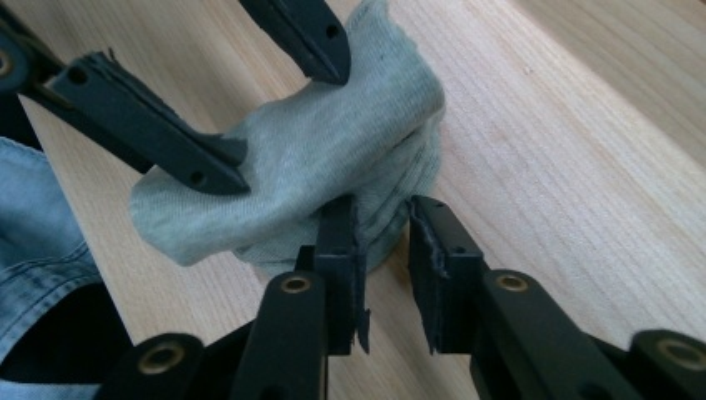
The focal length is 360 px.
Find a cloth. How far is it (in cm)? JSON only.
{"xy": [343, 140], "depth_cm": 7.7}
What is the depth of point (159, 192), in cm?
8.3
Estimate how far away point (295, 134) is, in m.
0.083
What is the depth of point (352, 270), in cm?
6.3
